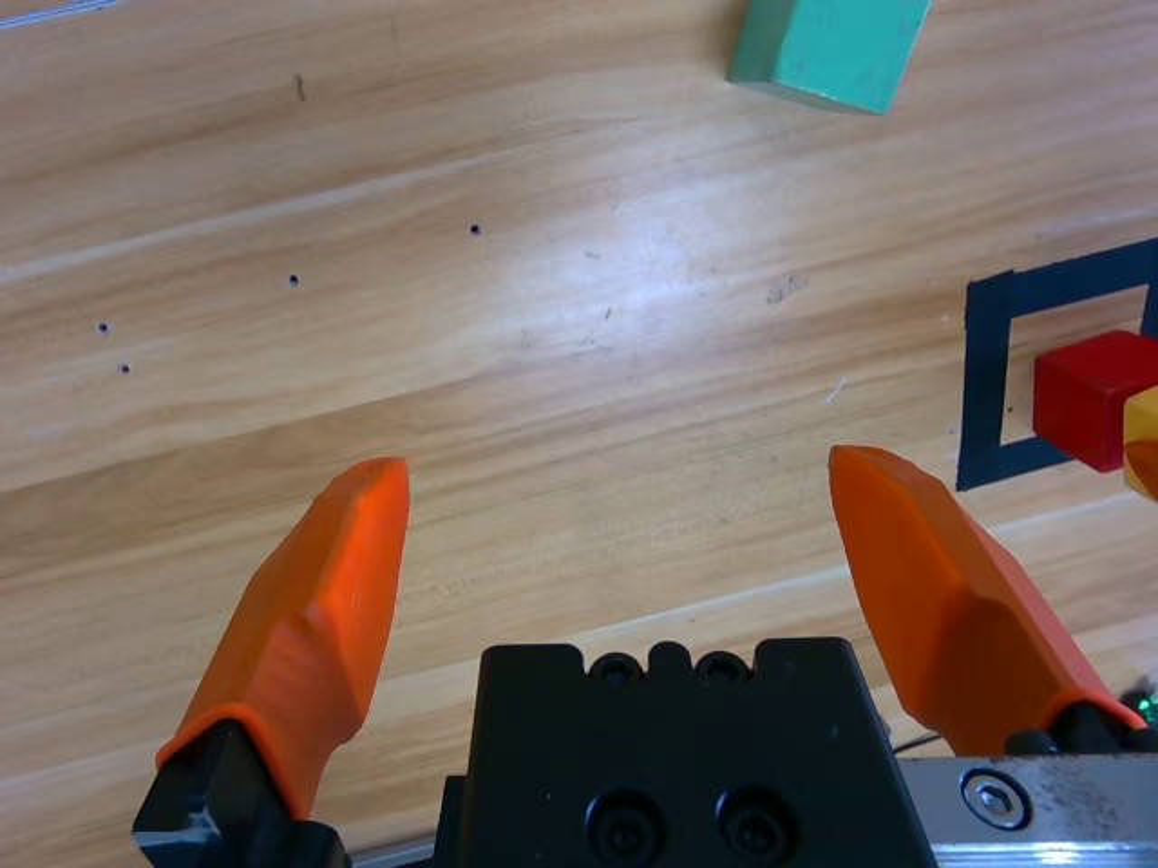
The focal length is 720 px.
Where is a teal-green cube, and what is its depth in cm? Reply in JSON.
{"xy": [827, 49], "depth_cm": 20.4}
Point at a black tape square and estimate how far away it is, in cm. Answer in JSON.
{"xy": [988, 389], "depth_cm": 31.3}
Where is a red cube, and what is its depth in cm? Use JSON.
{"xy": [1091, 400], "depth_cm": 28.2}
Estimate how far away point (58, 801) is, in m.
0.34
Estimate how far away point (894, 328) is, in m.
0.29
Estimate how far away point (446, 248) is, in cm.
25.5
